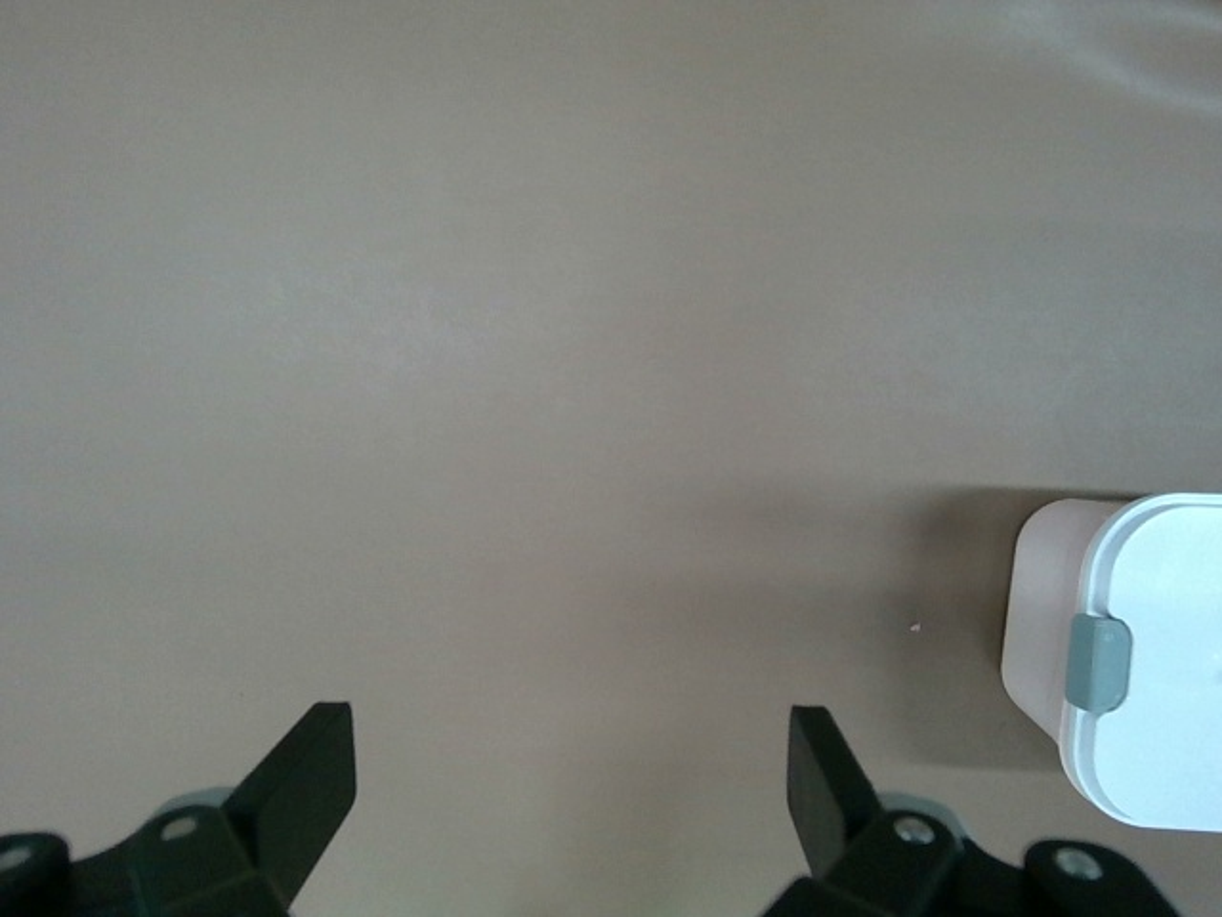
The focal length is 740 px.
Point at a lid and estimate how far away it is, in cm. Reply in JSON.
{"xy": [1142, 682], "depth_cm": 50.5}
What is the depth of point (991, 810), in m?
0.680
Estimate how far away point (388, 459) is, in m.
0.632
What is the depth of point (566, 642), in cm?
65.3
